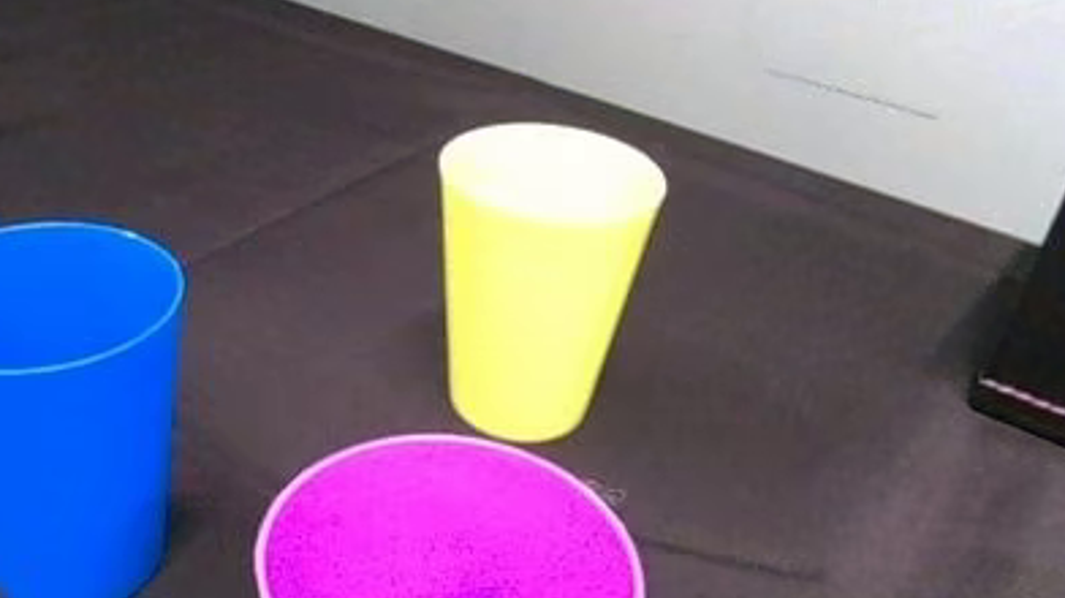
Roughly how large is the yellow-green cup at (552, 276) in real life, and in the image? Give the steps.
True size ≈ 9.5 cm
Edges: (552, 126), (552, 438)
Size in pixels = 438 − 126 = 312 px
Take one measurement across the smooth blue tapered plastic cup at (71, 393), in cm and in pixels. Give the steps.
True size ≈ 9.2 cm
Edges: (2, 228), (149, 576)
Size in pixels = √((149 − 2)² + (576 − 228)²) = 378 px
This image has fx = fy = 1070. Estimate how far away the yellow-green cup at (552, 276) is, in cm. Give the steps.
Depth = focal length × true size / size in pixels = 1070 × 9.5 / 312 = 32.6 cm
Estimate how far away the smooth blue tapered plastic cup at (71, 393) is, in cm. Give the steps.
Depth = focal length × true size / size in pixels = 1070 × 9.2 / 378 = 26.0 cm
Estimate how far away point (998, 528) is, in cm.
31.1
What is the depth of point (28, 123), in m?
0.507
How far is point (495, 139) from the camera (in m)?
0.321
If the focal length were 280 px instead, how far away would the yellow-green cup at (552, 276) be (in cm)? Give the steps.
Depth = focal length × true size / size in pixels = 280 × 9.5 / 312 = 8.5 cm
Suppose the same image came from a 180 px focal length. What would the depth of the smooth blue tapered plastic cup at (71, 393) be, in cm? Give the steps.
Depth = focal length × true size / size in pixels = 180 × 9.2 / 378 = 4.4 cm
